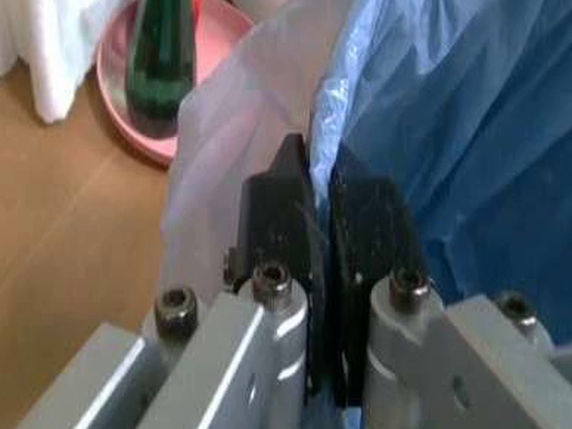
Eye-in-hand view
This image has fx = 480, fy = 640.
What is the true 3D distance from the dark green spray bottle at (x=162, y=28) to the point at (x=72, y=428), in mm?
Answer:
It comes to 430 millimeters.
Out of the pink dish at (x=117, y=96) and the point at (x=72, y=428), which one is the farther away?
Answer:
The pink dish at (x=117, y=96) lies farther out.
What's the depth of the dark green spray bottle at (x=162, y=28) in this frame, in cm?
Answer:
I'd estimate 45.7 centimeters.
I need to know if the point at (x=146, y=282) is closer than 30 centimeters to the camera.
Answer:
No
